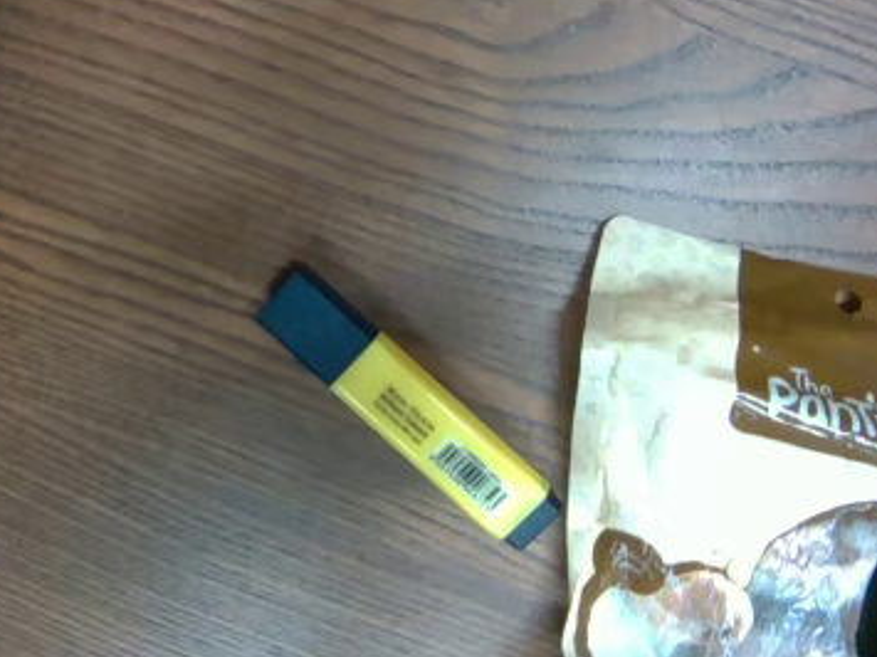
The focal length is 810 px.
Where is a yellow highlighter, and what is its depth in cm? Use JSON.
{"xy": [329, 337], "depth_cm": 25.1}
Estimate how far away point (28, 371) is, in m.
0.279
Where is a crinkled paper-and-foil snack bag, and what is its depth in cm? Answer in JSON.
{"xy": [831, 413], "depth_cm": 22.4}
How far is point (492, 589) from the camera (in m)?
0.276
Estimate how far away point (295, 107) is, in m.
0.259
